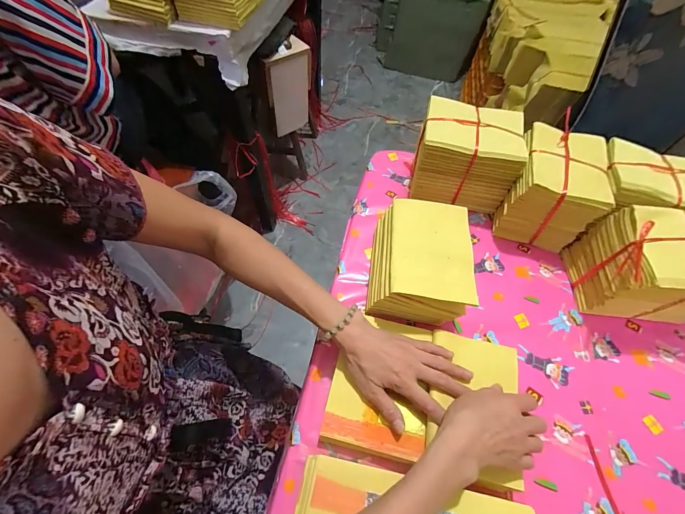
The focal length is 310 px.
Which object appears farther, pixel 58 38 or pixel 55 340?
pixel 58 38

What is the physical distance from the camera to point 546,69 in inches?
44.92

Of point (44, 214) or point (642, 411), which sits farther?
point (642, 411)

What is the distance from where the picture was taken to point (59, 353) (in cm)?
20.8

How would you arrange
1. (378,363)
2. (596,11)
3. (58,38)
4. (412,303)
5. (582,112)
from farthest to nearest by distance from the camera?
(596,11)
(582,112)
(58,38)
(412,303)
(378,363)

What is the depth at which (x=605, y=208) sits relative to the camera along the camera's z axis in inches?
17.62

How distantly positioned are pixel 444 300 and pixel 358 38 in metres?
2.477

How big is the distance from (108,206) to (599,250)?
2.077ft

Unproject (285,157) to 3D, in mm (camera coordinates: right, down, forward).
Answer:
(-317, -553, 1712)

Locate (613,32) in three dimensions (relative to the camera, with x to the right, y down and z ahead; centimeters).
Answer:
(74.1, -61.4, 84.8)

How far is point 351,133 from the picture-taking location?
1768 millimetres

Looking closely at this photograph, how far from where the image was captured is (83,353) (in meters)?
0.223

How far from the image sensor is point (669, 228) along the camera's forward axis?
16.09 inches

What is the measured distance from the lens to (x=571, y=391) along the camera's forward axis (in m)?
0.435

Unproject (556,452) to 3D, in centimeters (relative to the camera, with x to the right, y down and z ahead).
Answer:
(27.4, 25.0, 39.7)

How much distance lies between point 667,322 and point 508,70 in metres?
1.348

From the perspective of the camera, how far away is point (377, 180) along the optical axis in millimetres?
629

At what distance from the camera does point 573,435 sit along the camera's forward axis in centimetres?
40.8

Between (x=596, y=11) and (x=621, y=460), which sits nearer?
(x=621, y=460)

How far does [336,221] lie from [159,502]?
1.226 m

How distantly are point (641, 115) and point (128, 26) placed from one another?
148.7 cm

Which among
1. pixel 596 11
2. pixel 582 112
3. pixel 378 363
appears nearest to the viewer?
pixel 378 363

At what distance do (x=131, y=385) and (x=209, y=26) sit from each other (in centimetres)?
84.2
